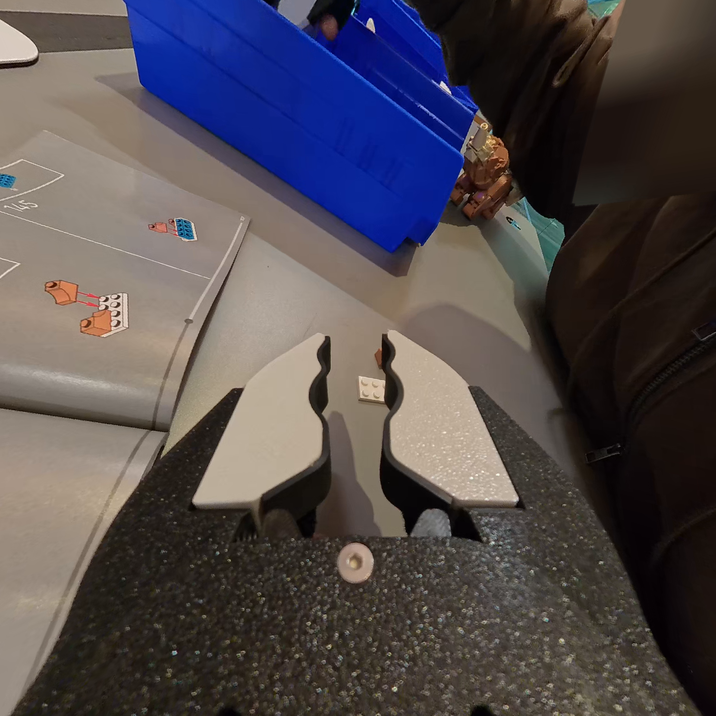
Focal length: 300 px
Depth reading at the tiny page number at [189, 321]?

about 138 mm

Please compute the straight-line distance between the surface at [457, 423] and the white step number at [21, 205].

about 223 mm

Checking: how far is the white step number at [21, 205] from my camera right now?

about 147 mm

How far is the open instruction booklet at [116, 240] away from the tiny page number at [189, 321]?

about 72 mm

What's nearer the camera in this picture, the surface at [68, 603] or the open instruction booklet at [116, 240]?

the surface at [68, 603]

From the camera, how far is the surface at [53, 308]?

about 115 mm

